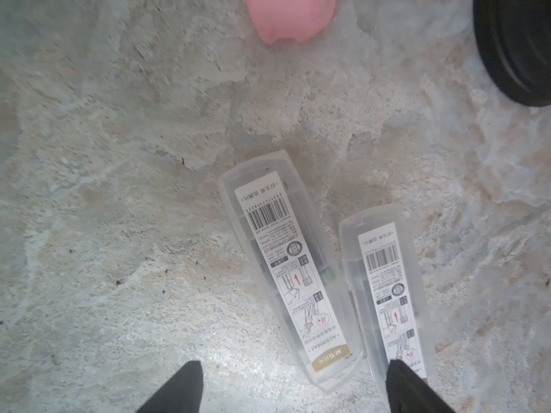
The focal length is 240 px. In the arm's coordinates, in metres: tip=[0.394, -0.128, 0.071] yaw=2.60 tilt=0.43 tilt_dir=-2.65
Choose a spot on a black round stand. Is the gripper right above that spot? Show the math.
Black round stand: pixel (547, 45)
Where the gripper would land: (279, 317)
Gap right in the picture ≈ 0.170 m
Gap up in the picture ≈ 0.151 m
Picture right, in the arm's axes = (cos(yaw), sin(yaw)) = (cos(2.60), sin(2.60)) = (-0.857, 0.516)
Picture up, in the arm's axes = (-sin(yaw), cos(yaw)) = (-0.516, -0.857)
Move = gap right × picture right + gap up × picture up = 0.170 × (-0.857, 0.516) + 0.151 × (-0.516, -0.857) = (-0.224, -0.042) m
Target = tip + move = (0.394, -0.128) + (-0.224, -0.042) = (0.170, -0.170) m
Distance to move = √((-0.224)² + (-0.042)²) = 0.228 m
Lined up (within 0.02 m)? 0.228 ≥ 0.02, so no
